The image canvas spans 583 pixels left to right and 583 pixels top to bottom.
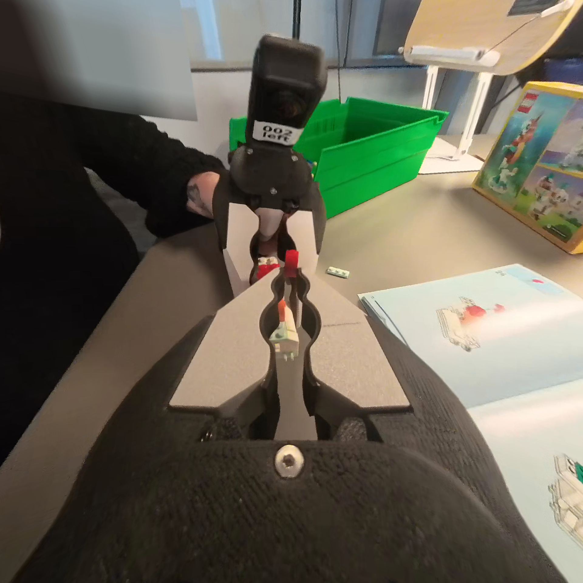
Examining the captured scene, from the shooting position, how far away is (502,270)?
0.910 ft

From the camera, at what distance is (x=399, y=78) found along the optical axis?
7.484 ft

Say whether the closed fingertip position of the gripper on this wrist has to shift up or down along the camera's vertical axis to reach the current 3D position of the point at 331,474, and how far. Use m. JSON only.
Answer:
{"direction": "down", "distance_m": 0.049}

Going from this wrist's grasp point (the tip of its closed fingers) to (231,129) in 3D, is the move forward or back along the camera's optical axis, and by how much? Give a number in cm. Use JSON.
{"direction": "forward", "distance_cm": 23.2}

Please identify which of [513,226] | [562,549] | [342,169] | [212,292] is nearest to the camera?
[562,549]

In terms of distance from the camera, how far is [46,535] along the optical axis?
0.450 feet

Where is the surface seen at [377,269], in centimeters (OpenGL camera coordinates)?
(10.2, 2.6, -28.8)

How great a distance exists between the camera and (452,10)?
0.434m

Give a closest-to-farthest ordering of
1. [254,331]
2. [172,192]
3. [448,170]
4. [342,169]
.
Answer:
1. [254,331]
2. [172,192]
3. [342,169]
4. [448,170]

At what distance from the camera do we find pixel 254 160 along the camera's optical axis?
0.212 m

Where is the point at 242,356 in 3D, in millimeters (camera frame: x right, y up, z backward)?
(-16, -21, -79)

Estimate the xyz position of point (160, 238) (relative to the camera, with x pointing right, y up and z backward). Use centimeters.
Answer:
(-18.1, 7.3, -33.7)

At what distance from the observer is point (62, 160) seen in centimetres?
22.2

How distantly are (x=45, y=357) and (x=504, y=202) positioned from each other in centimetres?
58.4

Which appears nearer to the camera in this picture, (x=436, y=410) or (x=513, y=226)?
(x=436, y=410)

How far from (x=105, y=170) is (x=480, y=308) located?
42.9cm

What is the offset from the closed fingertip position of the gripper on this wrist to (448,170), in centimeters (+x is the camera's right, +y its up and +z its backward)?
(30.6, 22.2, -32.3)

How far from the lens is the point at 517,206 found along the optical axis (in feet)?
1.159

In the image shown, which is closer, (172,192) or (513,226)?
(172,192)

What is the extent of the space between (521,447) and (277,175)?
26.6 cm

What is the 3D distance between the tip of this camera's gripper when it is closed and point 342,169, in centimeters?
22.3

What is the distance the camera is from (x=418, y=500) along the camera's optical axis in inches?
1.76

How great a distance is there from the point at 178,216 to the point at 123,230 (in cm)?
6.5

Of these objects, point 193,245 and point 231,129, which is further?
point 231,129

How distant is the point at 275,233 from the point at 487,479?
228 mm

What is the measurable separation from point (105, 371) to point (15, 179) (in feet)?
0.533

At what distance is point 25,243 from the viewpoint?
0.620ft
